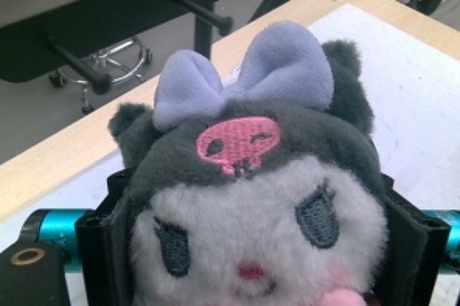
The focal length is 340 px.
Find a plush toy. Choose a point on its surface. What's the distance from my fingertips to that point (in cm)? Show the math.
Where the fingertips would meet: pixel (244, 208), depth ≈ 11.4 cm
Plush toy: pixel (254, 193), depth ≈ 7.6 cm
Forward = object depth - fingertip depth = 7.6 - 11.4 = -3.8 cm
Right of the fingertips ≈ -0.1 cm
Down from the fingertips ≈ -0.6 cm
Distance = √(forward² + right² + down²) = √((-3.8)² + (-0.1)² + (-0.6)²) = 3.8 cm
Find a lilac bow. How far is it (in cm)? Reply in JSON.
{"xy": [285, 73], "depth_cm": 9.0}
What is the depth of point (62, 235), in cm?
8.3
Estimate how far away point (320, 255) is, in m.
0.075
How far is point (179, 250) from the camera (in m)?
0.078
